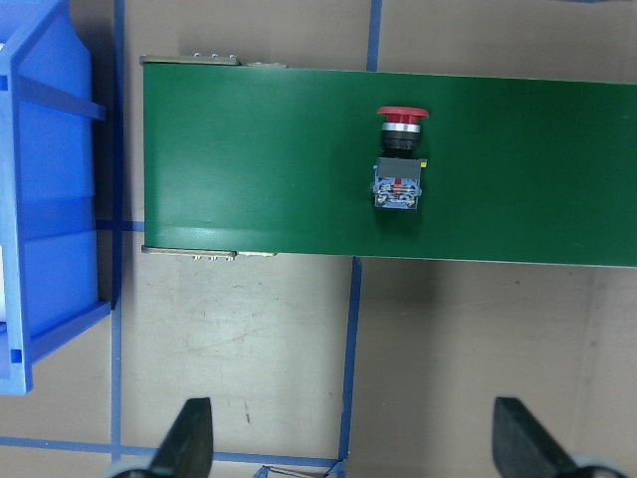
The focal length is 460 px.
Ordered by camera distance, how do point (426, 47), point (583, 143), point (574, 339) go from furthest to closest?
point (574, 339) > point (426, 47) > point (583, 143)

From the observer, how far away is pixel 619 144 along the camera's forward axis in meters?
0.367

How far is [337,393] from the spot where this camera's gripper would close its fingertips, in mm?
322

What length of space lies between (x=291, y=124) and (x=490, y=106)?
0.526 feet

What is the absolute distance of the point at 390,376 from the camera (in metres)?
0.464

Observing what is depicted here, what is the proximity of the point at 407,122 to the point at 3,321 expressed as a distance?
39.2cm

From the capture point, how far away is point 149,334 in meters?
0.460

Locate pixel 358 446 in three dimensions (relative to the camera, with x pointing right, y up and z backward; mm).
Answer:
(37, -214, -473)

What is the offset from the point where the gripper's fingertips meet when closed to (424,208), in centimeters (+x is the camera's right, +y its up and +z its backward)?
(7.2, 8.3, -22.1)

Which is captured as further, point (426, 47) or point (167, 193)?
point (426, 47)

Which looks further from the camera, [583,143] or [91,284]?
[91,284]

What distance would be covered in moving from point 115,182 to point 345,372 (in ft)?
0.957

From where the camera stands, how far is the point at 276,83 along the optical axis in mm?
367

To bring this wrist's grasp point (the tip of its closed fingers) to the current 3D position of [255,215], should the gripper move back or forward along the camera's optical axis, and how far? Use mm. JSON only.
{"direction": "forward", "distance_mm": 222}

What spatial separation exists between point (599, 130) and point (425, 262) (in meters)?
0.183

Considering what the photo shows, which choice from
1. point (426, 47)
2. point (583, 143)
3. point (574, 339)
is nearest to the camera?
point (583, 143)

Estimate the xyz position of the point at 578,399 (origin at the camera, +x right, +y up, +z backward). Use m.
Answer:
(0.260, -0.164, -0.466)

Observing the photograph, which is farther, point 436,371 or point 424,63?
point 436,371

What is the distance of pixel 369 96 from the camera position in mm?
369

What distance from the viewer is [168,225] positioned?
1.259 feet

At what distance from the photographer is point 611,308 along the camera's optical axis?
0.454 meters

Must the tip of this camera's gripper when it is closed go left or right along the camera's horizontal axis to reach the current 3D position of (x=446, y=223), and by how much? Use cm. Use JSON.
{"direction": "right", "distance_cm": 9.1}

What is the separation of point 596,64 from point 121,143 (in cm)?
45.0

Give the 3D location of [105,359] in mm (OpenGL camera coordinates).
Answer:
(-220, -123, -463)

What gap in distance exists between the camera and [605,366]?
46.2cm

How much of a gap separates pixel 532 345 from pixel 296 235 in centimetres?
26.7

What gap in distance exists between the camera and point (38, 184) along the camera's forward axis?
1.134 ft
